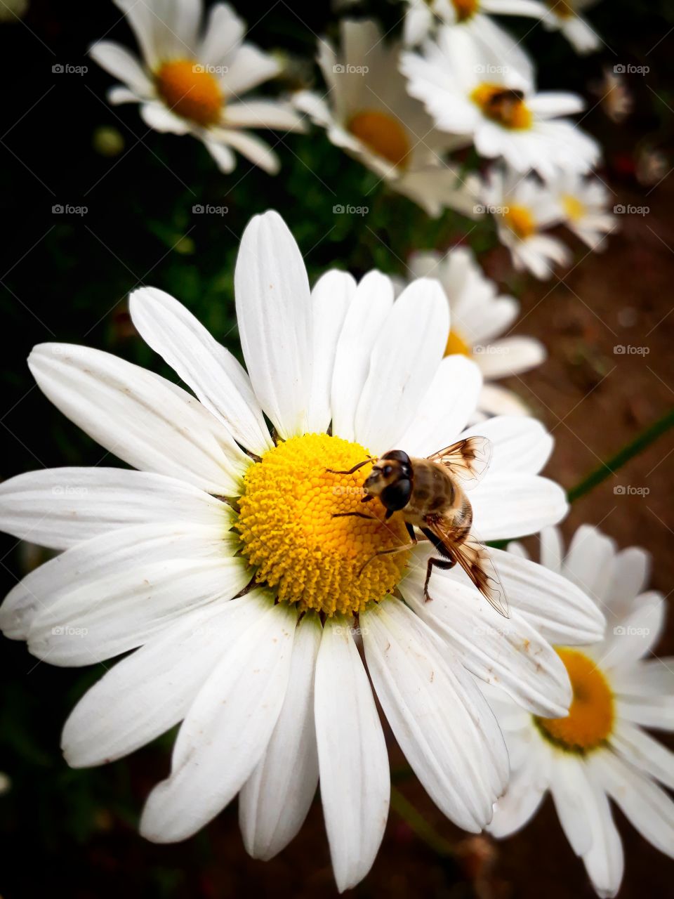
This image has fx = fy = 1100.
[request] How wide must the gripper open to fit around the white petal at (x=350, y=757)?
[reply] Approximately 0.6 cm.
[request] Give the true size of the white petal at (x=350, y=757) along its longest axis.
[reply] Approximately 2.5 cm.
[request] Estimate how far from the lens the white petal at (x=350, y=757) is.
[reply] Approximately 10.5 cm.
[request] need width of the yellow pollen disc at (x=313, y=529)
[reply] Approximately 1.9 cm.
